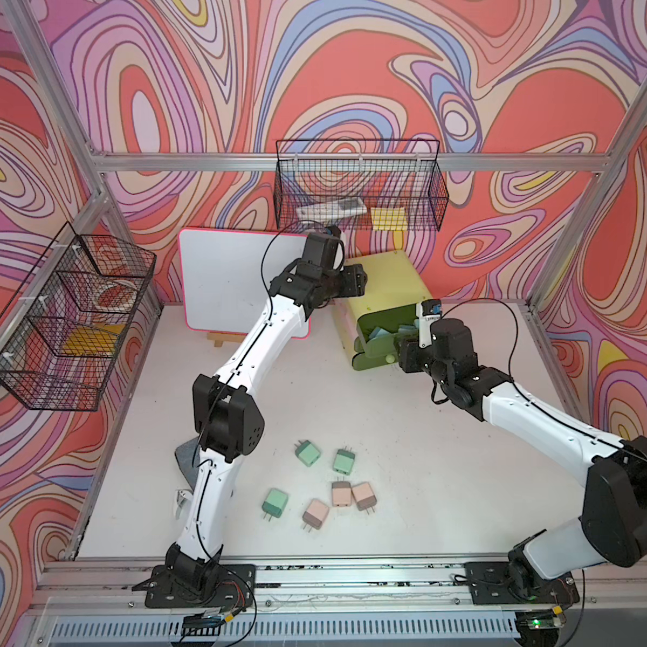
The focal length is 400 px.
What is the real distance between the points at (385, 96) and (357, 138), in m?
0.101
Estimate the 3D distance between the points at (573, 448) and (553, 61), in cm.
76.1
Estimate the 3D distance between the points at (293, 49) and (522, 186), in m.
0.618
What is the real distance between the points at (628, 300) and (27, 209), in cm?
123.9
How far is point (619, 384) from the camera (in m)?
0.904
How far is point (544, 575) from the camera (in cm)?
62.3
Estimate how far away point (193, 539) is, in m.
0.638
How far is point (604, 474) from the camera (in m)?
0.438
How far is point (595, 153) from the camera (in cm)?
90.7
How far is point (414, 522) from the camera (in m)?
0.830
